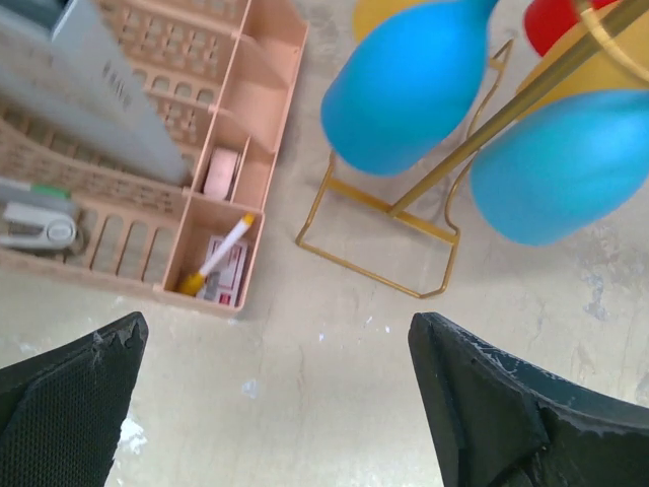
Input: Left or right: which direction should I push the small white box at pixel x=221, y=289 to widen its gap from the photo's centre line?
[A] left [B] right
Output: A
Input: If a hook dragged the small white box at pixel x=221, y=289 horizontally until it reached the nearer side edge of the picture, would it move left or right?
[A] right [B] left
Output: B
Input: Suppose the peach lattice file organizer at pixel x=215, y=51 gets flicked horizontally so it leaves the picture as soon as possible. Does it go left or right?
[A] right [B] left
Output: B
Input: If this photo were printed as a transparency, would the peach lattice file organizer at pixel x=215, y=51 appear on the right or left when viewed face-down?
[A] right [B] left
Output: A
